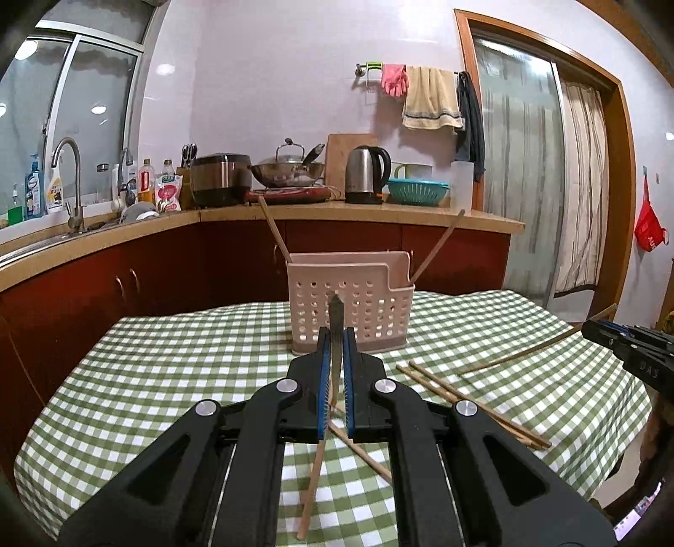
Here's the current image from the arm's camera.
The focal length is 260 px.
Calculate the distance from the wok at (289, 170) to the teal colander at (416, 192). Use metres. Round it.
approximately 0.51 metres
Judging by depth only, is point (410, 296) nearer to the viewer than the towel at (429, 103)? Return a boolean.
true
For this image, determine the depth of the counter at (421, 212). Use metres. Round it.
approximately 0.72 metres
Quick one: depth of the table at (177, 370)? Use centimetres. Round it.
approximately 31 centimetres
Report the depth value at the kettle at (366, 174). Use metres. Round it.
approximately 0.92 metres
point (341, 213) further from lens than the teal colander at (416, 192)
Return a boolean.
false
